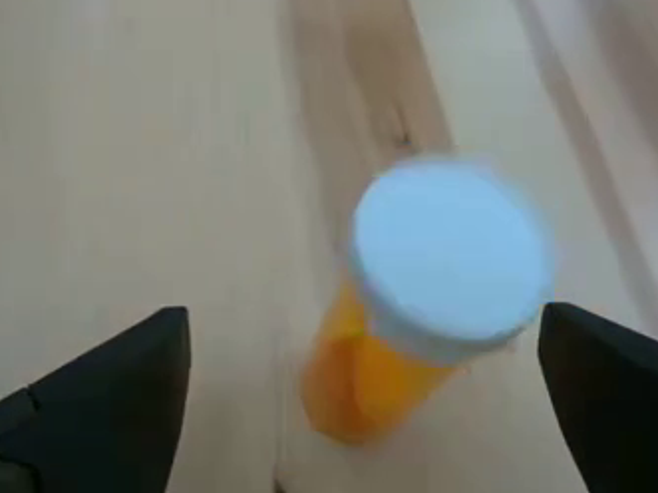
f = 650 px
After flipping this image so left swaps with right, is the white cap at column 454, row 249 on the left or right? left
Would cropping away the right half of this picture keep the white cap at column 454, row 249 in view? no
